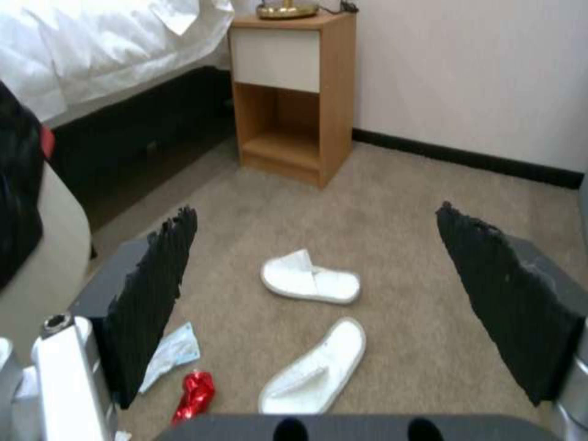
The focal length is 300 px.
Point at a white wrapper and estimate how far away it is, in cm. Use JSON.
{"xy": [172, 351], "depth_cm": 68.0}
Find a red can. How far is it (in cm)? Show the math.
Pixel: (195, 395)
Endpoints: (181, 395), (210, 403)
Apparent size = √((210 − 181)² + (403 − 395)²) = 30 px
Physical size ≈ 5.8 cm
Distance = focal length × physical size ÷ apparent size = 300 × 5.8 ÷ 30 = 58.0 cm
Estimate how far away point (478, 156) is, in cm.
118.2
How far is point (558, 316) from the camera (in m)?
0.070
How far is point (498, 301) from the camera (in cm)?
8.9
